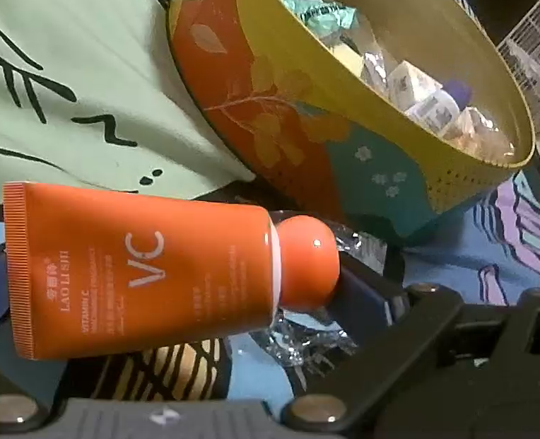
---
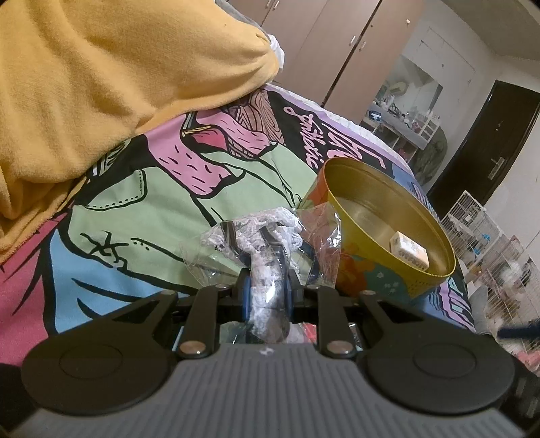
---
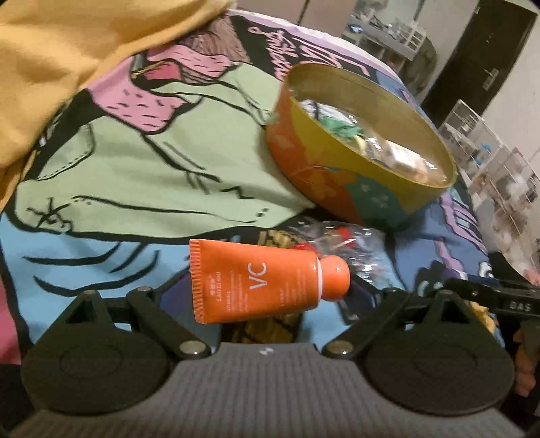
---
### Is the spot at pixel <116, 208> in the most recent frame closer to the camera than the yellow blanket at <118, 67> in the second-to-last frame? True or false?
True.

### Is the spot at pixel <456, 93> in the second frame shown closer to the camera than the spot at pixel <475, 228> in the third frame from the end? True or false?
False.

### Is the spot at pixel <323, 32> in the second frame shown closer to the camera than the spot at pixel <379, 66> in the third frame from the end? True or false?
False.

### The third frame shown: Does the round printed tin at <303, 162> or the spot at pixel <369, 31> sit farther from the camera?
The spot at pixel <369, 31>.

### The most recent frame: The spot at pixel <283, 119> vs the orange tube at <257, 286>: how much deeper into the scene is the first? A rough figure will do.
About 14 cm.

